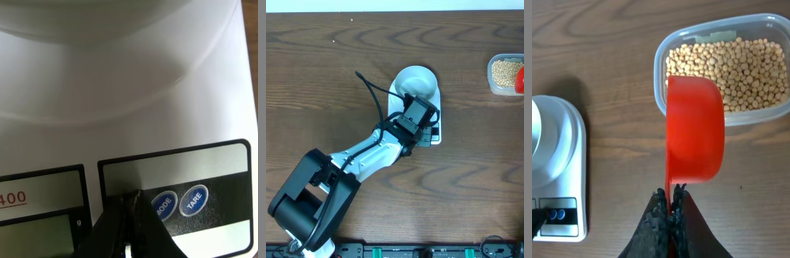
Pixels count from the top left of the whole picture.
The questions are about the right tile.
In this image, the depth of pixel (606, 220) is roughly 336 mm.
In this image, the depth of the scale at (573, 168) is roughly 342 mm.
Between pixel (779, 224) and pixel (649, 185), the one more in the foreground is pixel (779, 224).
